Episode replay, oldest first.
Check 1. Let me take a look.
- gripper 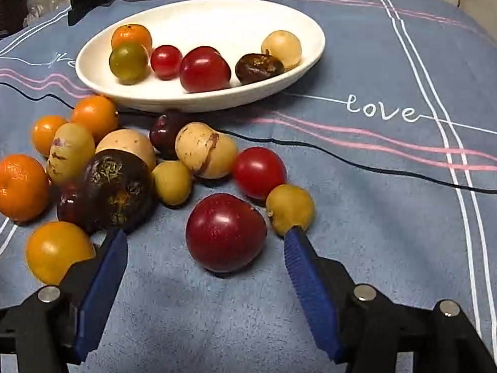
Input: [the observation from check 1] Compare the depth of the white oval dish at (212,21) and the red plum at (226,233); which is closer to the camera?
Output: the red plum
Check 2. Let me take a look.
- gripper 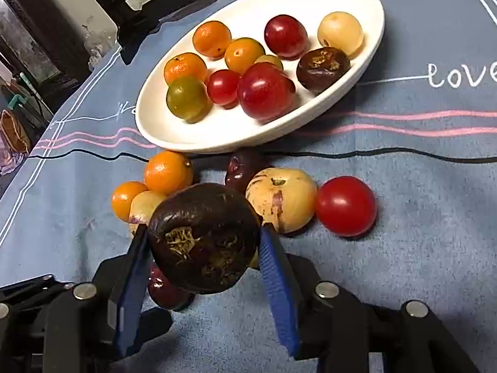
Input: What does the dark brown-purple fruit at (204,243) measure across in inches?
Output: ~1.7 inches
